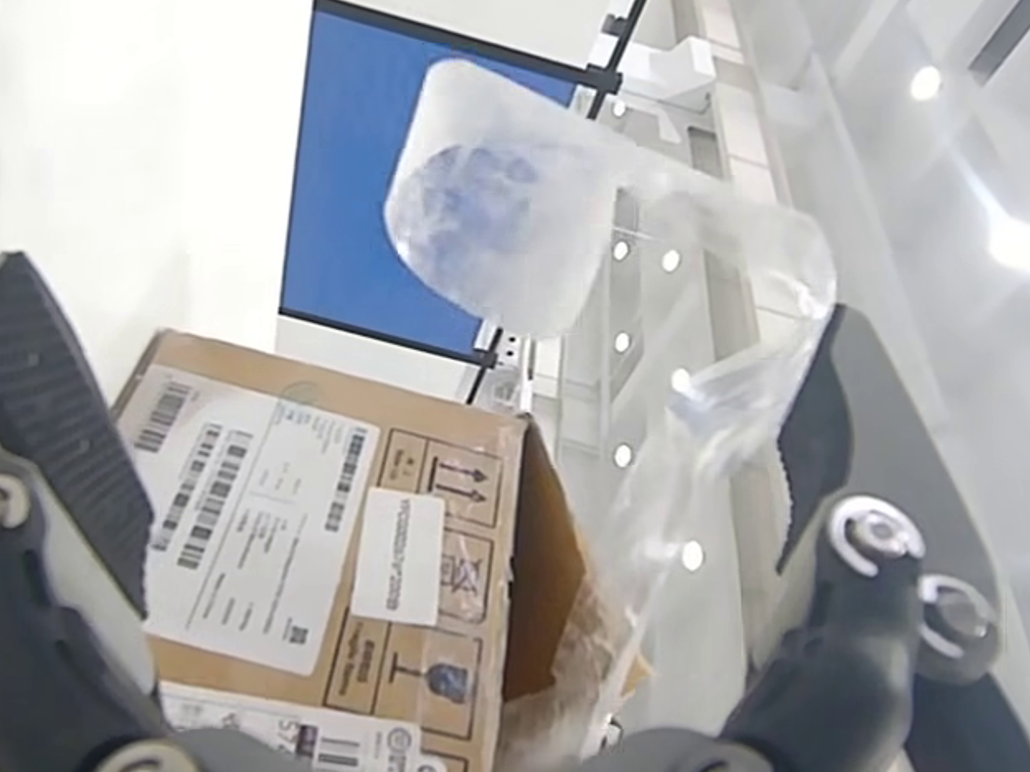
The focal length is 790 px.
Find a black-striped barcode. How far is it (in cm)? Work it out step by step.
Pixel: (236, 441)
Endpoints: (185, 569), (242, 432)
Apparent size = √((242 − 185)² + (569 − 432)²) = 148 px
True size ≈ 5.3 cm
Depth = focal length × true size ÷ apparent size = 790 × 5.3 ÷ 148 = 28.3 cm
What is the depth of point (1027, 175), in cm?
477.3
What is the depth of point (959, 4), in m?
5.282
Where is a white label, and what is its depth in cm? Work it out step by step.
Pixel: (405, 525)
Endpoints: (393, 620), (409, 494)
Apparent size = √((409 − 393)² + (620 − 494)²) = 127 px
True size ≈ 4.6 cm
Depth = focal length × true size ÷ apparent size = 790 × 4.6 ÷ 127 = 28.6 cm
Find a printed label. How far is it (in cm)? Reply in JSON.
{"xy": [362, 749], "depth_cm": 23.2}
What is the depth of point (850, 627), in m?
0.074
